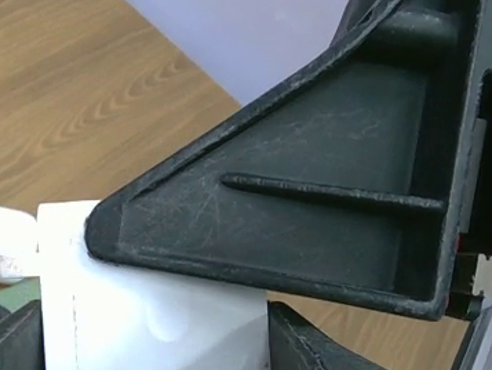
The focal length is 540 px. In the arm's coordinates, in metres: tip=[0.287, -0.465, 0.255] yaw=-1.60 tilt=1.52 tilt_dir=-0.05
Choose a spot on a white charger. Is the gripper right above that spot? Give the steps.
White charger: at (150, 334)
Spot straight below the gripper: (159, 310)
Error right in the image ≈ -0.006 m
Error up in the image ≈ -0.014 m
Image right, in the arm's axes = (cos(yaw), sin(yaw)) = (cos(-1.60), sin(-1.60)) = (-0.029, -1.000)
Image up, in the arm's axes = (-sin(yaw), cos(yaw)) = (1.000, -0.029)
Move = error right × image right + error up × image up = -0.006 × (-0.029, -1.000) + (-0.014) × (1.000, -0.029) = (-0.014, 0.006) m
New position = tip + move = (0.287, -0.465) + (-0.014, 0.006) = (0.273, -0.459) m
Distance to move = √((-0.014)² + 0.006²) = 0.015 m
Lined up (within 0.02 m)? 0.015 < 0.02, so yes
